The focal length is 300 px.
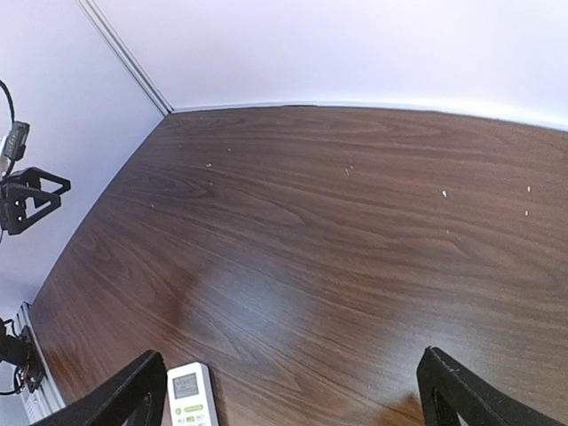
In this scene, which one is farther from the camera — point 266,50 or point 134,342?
point 266,50

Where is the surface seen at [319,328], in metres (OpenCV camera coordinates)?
(0.033, 0.123, 0.298)

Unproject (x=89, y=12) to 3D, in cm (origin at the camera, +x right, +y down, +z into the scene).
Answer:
(-55.3, -55.1, 58.2)

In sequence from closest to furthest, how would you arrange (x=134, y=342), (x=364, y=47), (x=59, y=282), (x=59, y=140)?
(x=134, y=342)
(x=364, y=47)
(x=59, y=282)
(x=59, y=140)

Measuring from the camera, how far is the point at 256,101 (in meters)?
0.637

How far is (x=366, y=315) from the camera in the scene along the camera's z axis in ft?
0.945

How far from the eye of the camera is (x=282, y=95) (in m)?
0.592

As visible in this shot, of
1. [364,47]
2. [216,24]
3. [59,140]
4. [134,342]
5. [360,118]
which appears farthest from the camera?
[59,140]

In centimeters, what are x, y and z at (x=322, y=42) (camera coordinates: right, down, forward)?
(5.7, -28.3, 44.9)

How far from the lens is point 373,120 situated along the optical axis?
1.507ft

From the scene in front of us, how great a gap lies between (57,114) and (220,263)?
25.22 inches

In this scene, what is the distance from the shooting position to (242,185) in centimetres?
48.0

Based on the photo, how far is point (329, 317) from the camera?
30.2 cm

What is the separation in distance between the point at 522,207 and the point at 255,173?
392 mm

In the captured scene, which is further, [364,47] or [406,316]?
[364,47]

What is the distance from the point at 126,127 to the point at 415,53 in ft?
2.574

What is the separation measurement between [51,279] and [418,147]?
848 mm

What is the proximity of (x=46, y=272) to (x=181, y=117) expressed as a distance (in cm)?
57.3

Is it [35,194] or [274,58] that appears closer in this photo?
[35,194]

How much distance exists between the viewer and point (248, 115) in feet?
2.023

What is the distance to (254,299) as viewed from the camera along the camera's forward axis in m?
0.349

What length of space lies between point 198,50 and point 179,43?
57 mm

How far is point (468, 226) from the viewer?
0.297 m
